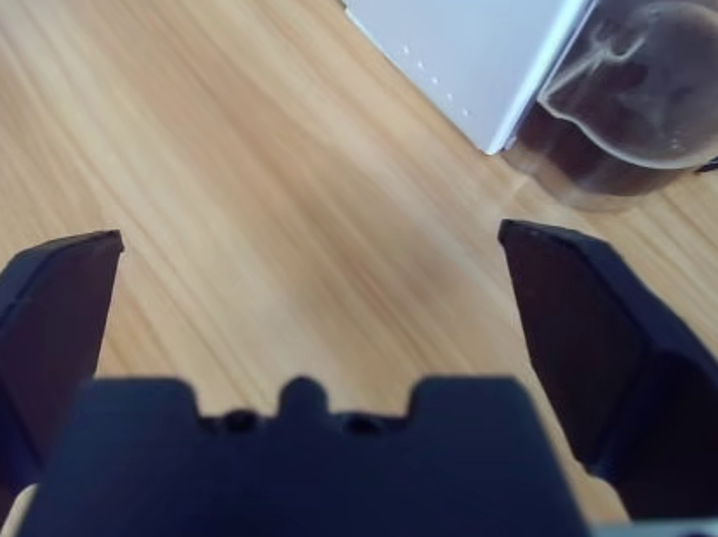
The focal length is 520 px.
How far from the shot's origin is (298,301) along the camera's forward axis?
0.277 m

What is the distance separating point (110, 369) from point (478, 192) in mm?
223

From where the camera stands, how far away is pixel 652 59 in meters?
0.173

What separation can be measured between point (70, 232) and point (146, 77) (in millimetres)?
107

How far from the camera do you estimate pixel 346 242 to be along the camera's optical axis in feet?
0.928

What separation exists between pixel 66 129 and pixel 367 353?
228 millimetres

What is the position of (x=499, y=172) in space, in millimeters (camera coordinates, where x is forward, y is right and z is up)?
(289, 76, 52)

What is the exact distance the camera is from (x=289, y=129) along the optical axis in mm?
297

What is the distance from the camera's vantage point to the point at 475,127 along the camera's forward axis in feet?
0.907

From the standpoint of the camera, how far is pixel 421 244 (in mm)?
282

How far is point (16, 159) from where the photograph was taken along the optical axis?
0.297 metres

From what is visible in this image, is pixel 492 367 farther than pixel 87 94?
No

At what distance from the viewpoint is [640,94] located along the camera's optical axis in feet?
0.622

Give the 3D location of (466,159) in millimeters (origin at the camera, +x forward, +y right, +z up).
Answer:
(292, 59, 60)

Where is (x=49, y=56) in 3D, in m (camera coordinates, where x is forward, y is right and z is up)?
(0.312, -0.200, 0.138)

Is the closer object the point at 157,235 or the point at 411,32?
the point at 411,32

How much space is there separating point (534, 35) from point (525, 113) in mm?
57

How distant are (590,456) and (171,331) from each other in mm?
230

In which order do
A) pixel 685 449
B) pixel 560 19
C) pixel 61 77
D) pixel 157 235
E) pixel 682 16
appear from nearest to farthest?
pixel 685 449 < pixel 682 16 < pixel 560 19 < pixel 157 235 < pixel 61 77

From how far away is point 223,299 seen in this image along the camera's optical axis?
277 mm

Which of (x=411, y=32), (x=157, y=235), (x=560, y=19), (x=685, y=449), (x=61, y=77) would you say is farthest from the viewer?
(x=61, y=77)

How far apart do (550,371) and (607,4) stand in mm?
128

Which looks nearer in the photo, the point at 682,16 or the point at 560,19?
the point at 682,16
